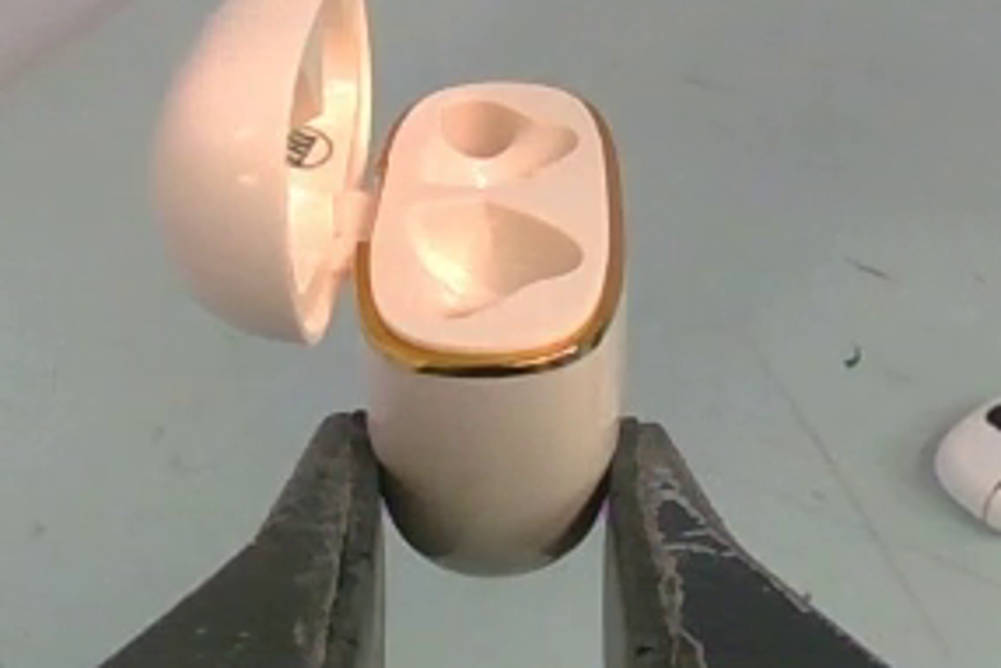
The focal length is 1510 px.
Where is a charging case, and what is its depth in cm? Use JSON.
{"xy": [470, 229], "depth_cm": 13.1}
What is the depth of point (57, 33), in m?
0.776
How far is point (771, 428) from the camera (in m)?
0.522
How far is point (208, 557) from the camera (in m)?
0.512
